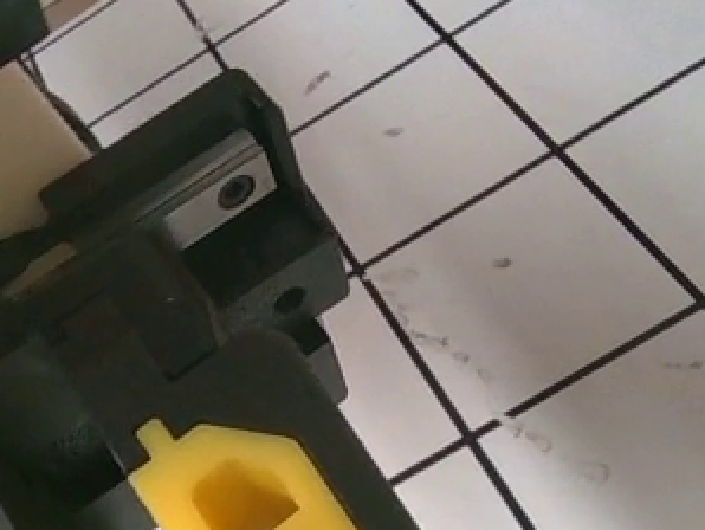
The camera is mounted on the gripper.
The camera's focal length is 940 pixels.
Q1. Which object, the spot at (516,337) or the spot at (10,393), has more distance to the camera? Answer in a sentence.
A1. Measured from the camera, the farther of the spot at (516,337) and the spot at (10,393) is the spot at (516,337).

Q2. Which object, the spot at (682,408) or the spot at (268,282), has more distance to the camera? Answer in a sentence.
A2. Measured from the camera, the farther of the spot at (682,408) and the spot at (268,282) is the spot at (682,408).

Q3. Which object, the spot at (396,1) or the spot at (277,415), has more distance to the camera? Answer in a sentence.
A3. Measured from the camera, the farther of the spot at (396,1) and the spot at (277,415) is the spot at (396,1).

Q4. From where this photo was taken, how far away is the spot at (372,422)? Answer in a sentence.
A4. The spot at (372,422) sits 14.7 in from the camera.

